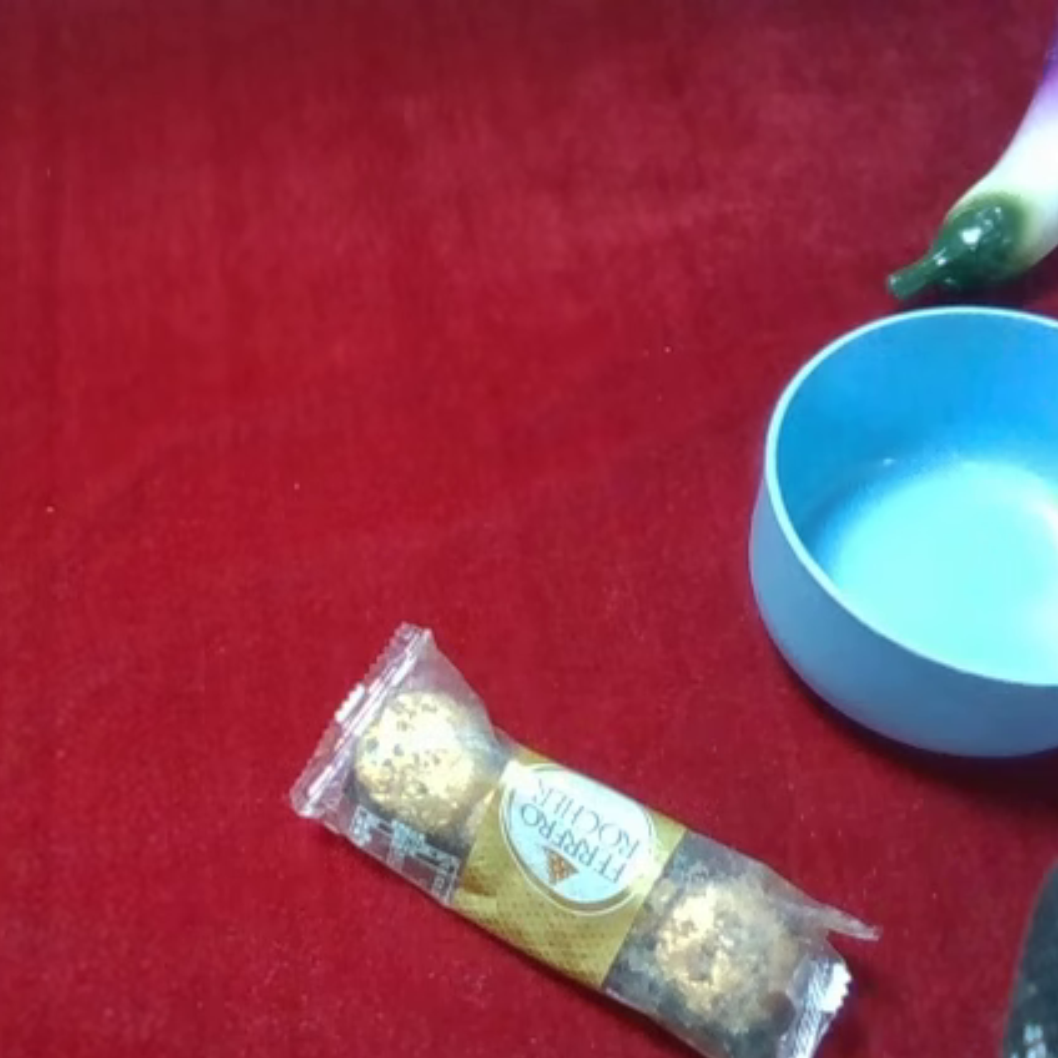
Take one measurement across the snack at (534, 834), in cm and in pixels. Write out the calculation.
Physical size ≈ 13.3 cm
Opposite edges: (342, 708), (828, 1027)
Apparent size = √((828 − 342)² + (1027 − 708)²) = 581 px
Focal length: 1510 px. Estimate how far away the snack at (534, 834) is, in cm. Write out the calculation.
Distance = focal length × physical size ÷ apparent size = 1510 × 13.3 ÷ 581 = 34.6 cm
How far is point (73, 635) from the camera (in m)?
0.425
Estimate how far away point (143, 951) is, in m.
0.374
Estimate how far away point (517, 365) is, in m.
0.470
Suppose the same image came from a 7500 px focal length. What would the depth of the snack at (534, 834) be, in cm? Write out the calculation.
Distance = focal length × physical size ÷ apparent size = 7500 × 13.3 ÷ 581 = 171.7 cm
